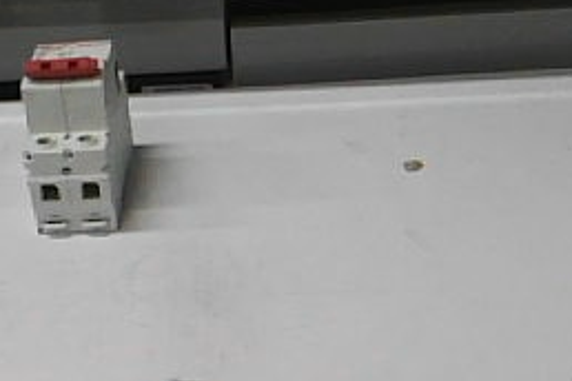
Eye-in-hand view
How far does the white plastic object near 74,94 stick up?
7.2 centimetres.
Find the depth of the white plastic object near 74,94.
45.6 centimetres.
